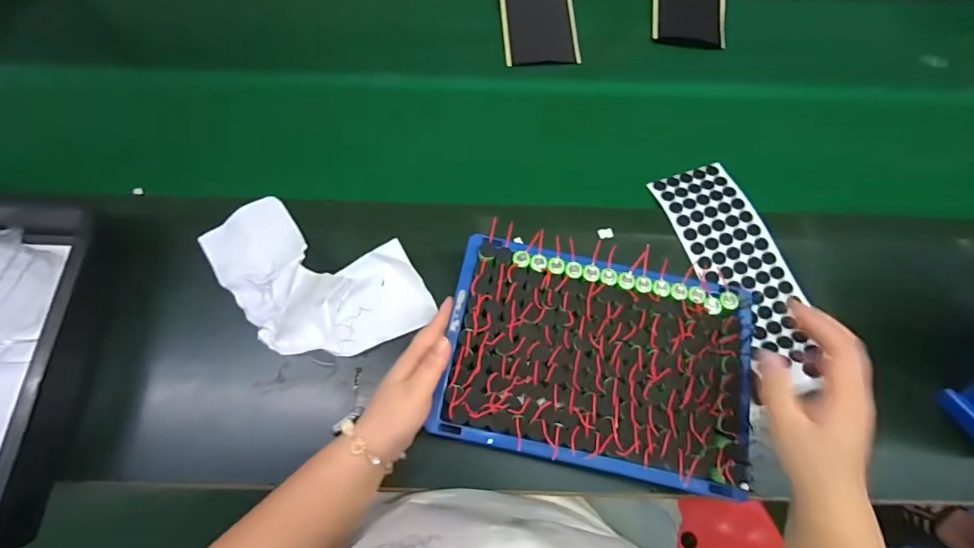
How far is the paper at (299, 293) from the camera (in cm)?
51.1
